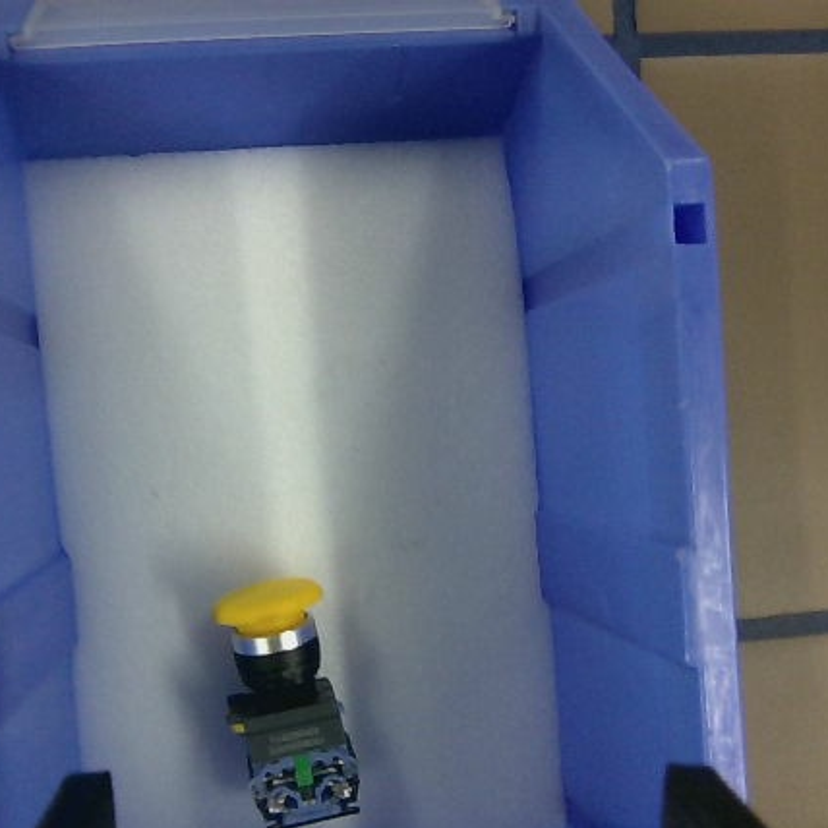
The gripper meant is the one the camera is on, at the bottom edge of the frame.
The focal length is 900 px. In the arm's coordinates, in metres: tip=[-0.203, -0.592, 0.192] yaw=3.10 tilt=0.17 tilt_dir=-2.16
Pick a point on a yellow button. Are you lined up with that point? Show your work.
Yellow button: at (285, 707)
Going straight down, the gripper lands at: (317, 653)
Error right in the picture ≈ -0.011 m
Error up in the picture ≈ -0.017 m
Picture right, in the arm's axes = (cos(yaw), sin(yaw)) = (cos(3.10), sin(3.10)) = (-0.999, 0.042)
Picture up, in the arm's axes = (-sin(yaw), cos(yaw)) = (-0.042, -0.999)
Move = error right × picture right + error up × picture up = -0.011 × (-0.999, 0.042) + (-0.017) × (-0.042, -0.999) = (0.012, 0.017) m
New position = tip + move = (-0.203, -0.592) + (0.012, 0.017) = (-0.191, -0.575) m
Length of the move = √(0.012² + 0.017²) = 0.021 m
Lined up (within 0.02 m)? 0.021 ≥ 0.02, so no
